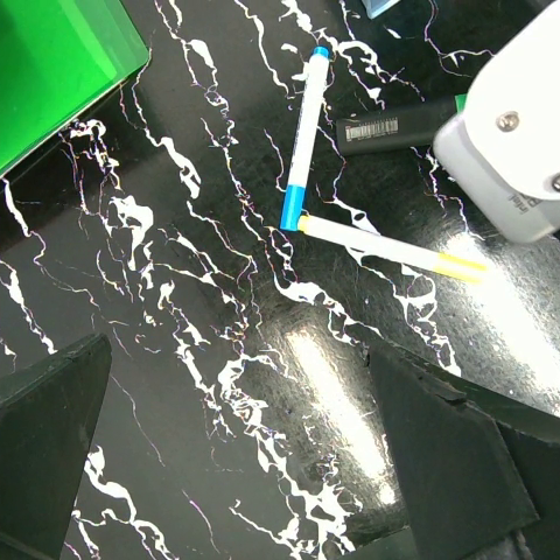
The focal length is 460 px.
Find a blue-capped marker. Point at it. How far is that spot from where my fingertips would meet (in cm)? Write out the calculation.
Where the fingertips would meet: at (239, 343), depth ≈ 14.9 cm
Blue-capped marker: at (320, 57), depth ≈ 30.1 cm
Forward = object depth − fingertip depth = 30.1 − 14.9 = 15.2 cm
Right of the fingertips ≈ 5.2 cm
Down from the fingertips ≈ -17.0 cm
Total distance = √(forward² + right² + down²) = √(15.2² + 5.2² + (-17.0)²) = 23.4 cm
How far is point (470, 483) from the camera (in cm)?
8.4
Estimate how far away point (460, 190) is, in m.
0.291
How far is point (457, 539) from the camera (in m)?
0.089
